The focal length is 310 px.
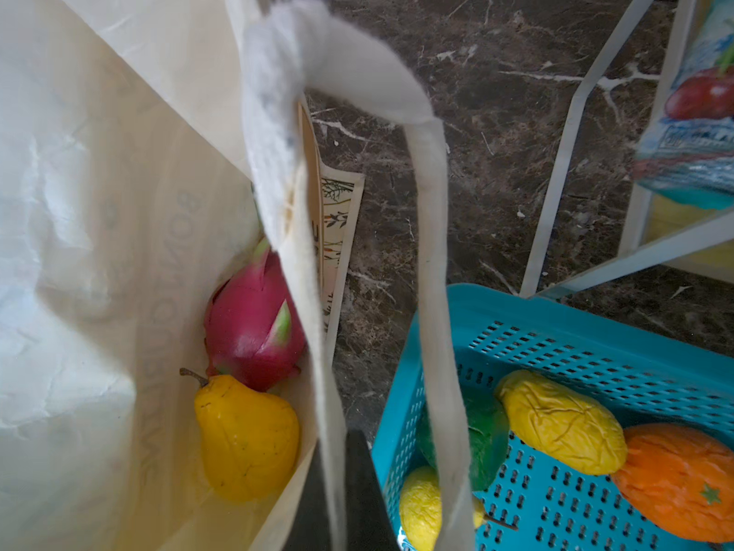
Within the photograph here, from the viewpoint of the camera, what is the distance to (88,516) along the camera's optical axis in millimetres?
148

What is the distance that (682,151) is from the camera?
125 millimetres

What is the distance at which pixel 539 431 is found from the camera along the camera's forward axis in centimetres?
23.0

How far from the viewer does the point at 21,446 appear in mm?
126

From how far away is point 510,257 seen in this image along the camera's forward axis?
0.31m

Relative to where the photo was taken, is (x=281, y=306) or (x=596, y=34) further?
(x=596, y=34)

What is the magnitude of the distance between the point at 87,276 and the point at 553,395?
0.30 metres

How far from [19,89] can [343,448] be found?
0.17 m

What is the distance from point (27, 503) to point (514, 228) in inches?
14.73

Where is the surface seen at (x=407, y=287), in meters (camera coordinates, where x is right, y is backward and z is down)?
(0.039, -0.314, 0.011)

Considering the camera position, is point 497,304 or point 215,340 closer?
point 497,304

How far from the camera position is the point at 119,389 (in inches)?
6.15

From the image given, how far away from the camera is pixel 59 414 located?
0.14 m

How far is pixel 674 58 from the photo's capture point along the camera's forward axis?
14.9 cm

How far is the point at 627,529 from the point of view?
0.837 ft

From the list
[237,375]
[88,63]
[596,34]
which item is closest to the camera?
[88,63]

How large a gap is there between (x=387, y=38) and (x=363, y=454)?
0.42 meters

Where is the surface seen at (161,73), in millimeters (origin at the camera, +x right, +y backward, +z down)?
(-87, -123, -80)

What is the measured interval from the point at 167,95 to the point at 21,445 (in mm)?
161

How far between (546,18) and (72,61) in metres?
0.43

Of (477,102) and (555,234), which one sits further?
(477,102)

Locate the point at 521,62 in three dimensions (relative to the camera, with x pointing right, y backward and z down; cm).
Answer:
(16.3, -34.1, -21.3)

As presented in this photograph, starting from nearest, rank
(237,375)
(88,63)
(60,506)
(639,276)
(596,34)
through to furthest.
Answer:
(88,63), (60,506), (237,375), (639,276), (596,34)
